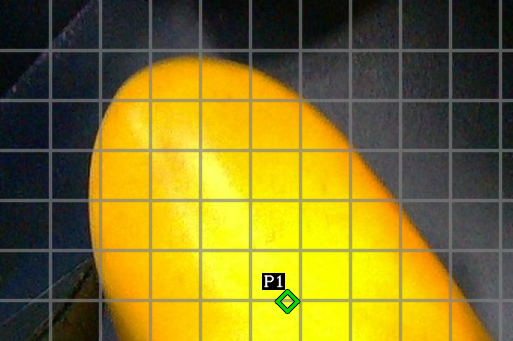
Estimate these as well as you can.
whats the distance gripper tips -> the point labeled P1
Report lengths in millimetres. ~22 millimetres
